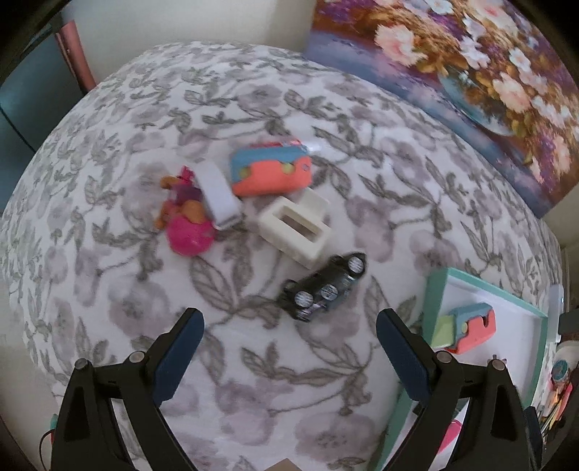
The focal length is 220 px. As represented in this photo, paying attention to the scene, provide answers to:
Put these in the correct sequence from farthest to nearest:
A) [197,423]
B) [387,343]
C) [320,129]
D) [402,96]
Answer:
[402,96] → [320,129] → [197,423] → [387,343]

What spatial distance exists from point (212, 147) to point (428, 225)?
0.238 metres

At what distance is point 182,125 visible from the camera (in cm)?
22.4

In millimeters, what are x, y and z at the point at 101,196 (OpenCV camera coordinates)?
(-220, -62, 188)

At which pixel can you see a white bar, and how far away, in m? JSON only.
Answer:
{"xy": [219, 194], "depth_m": 0.152}

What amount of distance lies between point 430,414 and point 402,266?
0.529 ft

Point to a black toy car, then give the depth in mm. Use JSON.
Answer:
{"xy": [324, 286], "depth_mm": 146}

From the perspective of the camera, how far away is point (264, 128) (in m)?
0.223

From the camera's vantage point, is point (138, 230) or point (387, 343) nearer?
point (387, 343)

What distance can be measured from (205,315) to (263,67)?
370 mm

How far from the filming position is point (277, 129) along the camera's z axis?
0.737ft

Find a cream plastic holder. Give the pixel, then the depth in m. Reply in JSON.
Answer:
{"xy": [295, 226], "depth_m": 0.172}

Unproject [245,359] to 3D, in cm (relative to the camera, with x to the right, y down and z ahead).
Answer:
(-3.3, 8.5, 15.4)

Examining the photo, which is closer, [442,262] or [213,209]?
[213,209]

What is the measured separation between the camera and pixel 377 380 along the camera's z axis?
0.501 ft

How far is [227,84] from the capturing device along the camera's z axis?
25.6cm

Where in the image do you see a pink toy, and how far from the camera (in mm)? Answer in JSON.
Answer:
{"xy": [188, 217], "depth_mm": 150}

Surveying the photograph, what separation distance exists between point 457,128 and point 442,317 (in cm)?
32.1

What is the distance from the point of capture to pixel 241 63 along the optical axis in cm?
27.9

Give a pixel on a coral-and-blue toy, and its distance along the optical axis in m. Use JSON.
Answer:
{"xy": [271, 169], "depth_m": 0.178}

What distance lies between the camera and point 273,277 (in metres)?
0.175

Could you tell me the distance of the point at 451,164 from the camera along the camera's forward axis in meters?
0.234
